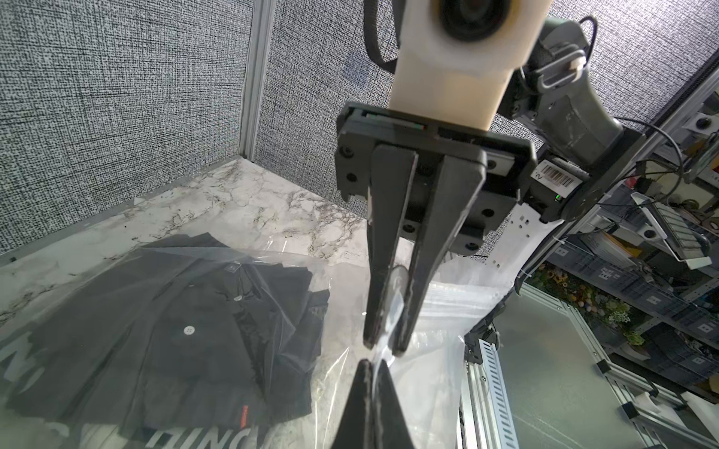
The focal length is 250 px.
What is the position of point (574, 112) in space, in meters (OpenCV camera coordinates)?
(0.233, -0.123, 0.282)

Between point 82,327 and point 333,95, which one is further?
point 333,95

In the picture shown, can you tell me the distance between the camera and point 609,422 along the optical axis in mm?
583

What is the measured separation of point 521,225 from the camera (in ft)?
1.323

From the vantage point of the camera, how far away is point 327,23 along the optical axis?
0.636 m

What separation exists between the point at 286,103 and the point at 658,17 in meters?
0.893

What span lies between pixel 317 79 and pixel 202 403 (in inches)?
28.02

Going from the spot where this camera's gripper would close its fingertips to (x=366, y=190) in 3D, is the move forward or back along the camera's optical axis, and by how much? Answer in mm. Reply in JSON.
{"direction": "forward", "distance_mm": 38}

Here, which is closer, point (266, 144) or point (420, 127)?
point (420, 127)

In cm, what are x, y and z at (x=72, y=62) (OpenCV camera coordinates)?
(-41.8, -22.0, 35.6)

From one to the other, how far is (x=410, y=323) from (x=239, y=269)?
385mm

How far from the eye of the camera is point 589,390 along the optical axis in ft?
2.094

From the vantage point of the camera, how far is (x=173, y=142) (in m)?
0.558

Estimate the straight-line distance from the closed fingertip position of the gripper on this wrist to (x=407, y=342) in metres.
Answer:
0.020

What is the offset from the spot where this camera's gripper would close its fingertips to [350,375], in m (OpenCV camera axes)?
(-0.028, 0.178, 0.322)

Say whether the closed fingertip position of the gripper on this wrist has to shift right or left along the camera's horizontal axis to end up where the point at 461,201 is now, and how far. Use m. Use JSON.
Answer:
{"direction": "right", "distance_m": 0.039}

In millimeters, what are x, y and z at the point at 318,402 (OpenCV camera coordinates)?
(-72, 239, 368)

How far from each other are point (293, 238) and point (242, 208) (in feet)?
0.462

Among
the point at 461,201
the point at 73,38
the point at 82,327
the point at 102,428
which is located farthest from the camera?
the point at 73,38

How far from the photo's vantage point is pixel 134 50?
419mm

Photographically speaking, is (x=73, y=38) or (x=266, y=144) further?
(x=266, y=144)

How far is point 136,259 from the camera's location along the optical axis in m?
0.342

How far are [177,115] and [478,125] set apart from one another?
2.143 feet

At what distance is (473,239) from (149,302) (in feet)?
1.259

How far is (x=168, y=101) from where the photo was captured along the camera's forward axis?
0.511 meters

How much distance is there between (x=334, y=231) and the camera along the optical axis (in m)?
0.690

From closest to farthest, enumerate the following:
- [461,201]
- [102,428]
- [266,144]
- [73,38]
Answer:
[461,201], [102,428], [73,38], [266,144]
